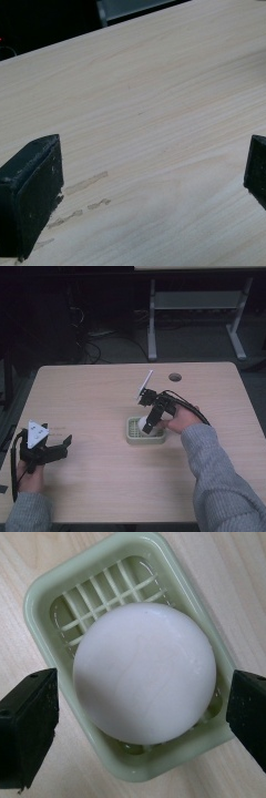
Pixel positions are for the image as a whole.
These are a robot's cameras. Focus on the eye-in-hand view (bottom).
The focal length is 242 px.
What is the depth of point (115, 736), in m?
0.113
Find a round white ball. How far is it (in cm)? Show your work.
Pixel: (144, 670)
Endpoints: (144, 602), (144, 745)
Size in the image = 745 - 602 = 143 px
Physical size ≈ 6.4 cm
Depth = focal length * physical size / size in the image = 242 * 6.4 / 143 = 10.8 cm
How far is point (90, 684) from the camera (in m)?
0.110
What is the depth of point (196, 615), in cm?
12.2
